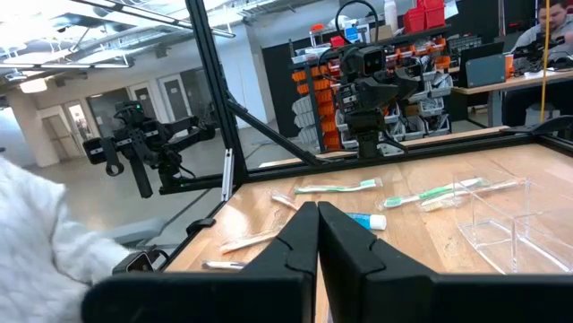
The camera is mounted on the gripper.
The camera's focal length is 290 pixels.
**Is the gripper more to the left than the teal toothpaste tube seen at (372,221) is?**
Yes.

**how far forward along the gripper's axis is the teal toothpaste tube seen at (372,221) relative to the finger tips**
30.7 cm in the pointing direction.

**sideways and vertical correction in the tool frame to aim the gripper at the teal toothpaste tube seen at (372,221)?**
The gripper should go 12.6 cm right and 19.4 cm down.

